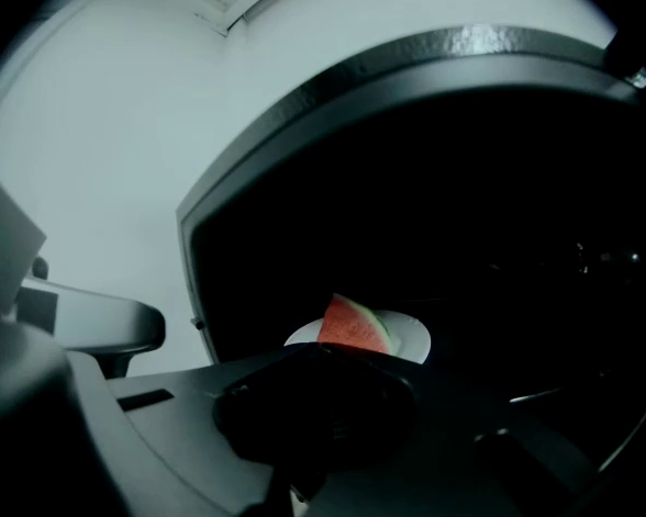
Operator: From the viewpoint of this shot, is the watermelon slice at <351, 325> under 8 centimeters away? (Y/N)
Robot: N
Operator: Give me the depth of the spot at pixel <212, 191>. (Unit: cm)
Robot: 8.7 centimeters
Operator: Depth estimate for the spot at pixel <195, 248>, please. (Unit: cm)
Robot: 11.1 centimeters
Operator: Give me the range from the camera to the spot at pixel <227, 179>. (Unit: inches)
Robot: 3.1 inches
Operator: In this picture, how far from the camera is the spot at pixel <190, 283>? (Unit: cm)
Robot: 11.8 centimeters
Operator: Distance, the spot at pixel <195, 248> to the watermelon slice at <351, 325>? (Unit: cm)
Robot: 15.2 centimeters
